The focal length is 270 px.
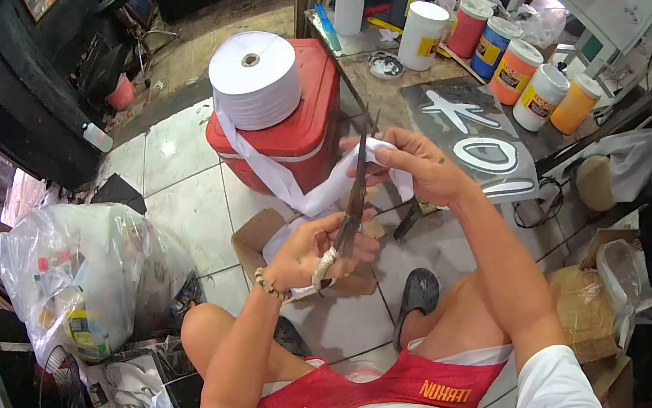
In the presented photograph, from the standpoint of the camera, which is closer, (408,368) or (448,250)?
(408,368)

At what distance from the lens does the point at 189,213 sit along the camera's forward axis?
3.032ft

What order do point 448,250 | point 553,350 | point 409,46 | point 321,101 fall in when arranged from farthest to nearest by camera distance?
1. point 448,250
2. point 321,101
3. point 409,46
4. point 553,350

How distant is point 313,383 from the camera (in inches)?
16.88

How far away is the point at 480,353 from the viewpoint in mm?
347

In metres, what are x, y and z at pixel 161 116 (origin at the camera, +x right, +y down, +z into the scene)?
(-0.827, -0.430, 1.112)

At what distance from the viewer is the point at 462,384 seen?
34.9 cm

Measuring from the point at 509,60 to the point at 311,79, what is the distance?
52.2cm

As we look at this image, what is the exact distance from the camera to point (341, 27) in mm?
648

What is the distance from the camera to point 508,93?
0.528 meters

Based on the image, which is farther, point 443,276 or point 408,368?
point 443,276

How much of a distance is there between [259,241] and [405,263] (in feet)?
1.539

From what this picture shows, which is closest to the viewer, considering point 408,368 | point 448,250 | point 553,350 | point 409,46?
point 553,350

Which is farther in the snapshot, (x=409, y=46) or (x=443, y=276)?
(x=443, y=276)

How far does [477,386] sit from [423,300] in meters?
0.387

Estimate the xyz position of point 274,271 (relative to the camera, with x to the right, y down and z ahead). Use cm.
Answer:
(-6.8, 8.6, 33.8)

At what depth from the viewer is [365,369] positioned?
2.162 ft

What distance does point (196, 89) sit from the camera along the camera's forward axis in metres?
1.163

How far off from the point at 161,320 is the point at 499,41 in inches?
49.67

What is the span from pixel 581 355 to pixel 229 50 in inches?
45.98

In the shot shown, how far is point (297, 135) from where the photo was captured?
63.1 cm

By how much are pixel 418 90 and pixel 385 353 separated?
2.469ft

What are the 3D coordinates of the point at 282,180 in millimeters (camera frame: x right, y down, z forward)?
(-110, -59, 674)
